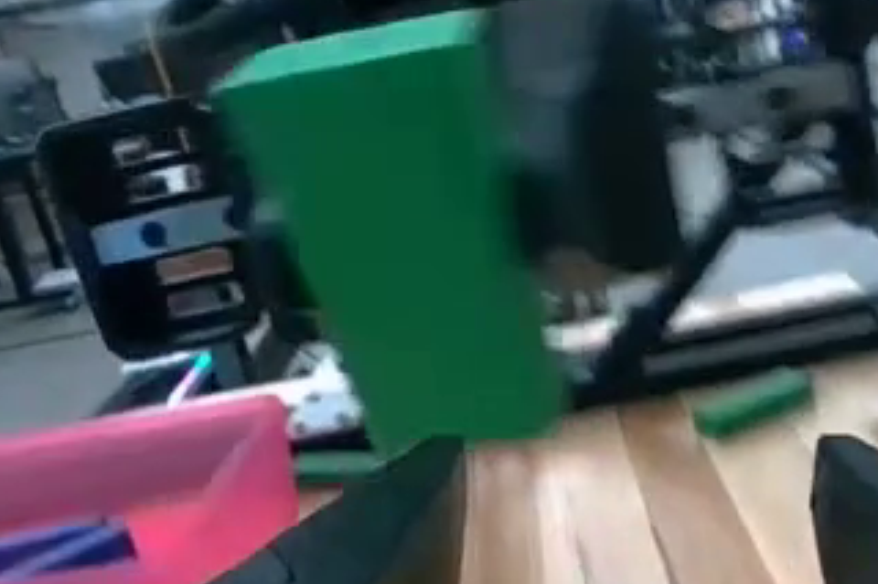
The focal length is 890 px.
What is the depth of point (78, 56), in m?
4.49
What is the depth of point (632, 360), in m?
0.58
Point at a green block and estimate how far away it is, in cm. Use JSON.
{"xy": [742, 409], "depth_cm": 52.3}
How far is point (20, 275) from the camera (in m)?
4.79
